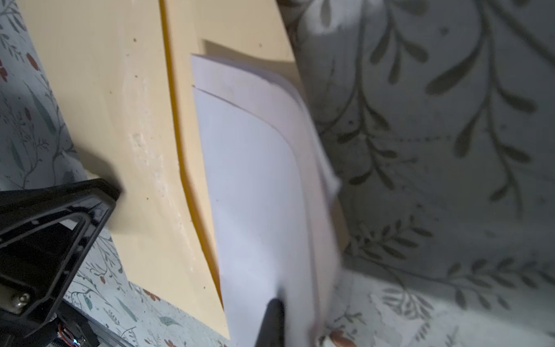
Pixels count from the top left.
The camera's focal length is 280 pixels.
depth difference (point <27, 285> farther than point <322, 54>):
9 centimetres.
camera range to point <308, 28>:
7 centimetres.
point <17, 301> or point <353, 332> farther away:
Point <17, 301>.
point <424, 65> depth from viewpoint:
6 centimetres.
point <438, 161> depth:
7 centimetres.
